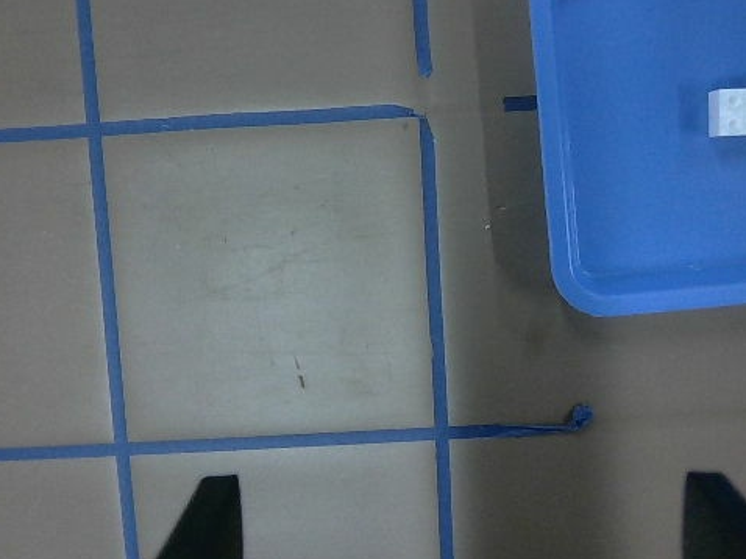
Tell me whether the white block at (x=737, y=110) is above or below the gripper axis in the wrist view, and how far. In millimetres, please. Just 98 millimeters up.
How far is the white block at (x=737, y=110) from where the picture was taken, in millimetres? The white block at (x=737, y=110) sits about 496 millimeters away.
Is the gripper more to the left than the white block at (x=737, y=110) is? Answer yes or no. Yes
